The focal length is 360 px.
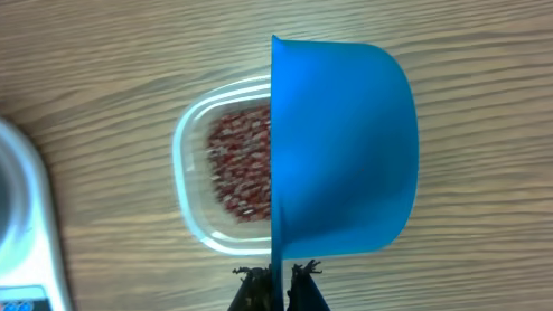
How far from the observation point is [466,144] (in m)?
0.294

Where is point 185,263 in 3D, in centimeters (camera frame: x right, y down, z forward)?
(-8.2, 9.8, 33.1)

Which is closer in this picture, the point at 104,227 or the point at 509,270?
the point at 509,270

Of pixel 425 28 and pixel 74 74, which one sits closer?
pixel 425 28

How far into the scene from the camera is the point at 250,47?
0.306 meters

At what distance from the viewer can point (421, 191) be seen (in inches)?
11.89

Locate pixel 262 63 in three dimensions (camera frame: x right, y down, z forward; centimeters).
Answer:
(-1.1, -7.8, 30.6)

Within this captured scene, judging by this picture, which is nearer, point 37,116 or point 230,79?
point 230,79

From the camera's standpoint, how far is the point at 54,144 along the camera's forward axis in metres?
0.333

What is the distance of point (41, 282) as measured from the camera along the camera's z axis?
1.066ft

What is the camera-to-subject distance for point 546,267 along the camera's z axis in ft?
0.975

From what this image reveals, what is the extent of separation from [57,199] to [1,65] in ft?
0.425

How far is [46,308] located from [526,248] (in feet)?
1.390

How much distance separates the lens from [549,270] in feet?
0.975

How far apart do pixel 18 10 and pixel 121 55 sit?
0.101 m

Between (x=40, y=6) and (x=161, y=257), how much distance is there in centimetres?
24.6

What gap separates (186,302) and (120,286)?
6.4 cm

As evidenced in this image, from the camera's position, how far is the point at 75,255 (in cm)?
34.2

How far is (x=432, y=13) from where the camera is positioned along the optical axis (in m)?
0.287

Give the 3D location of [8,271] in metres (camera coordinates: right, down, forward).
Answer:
(-0.236, 0.102, 0.325)

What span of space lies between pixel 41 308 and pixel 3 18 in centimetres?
26.0
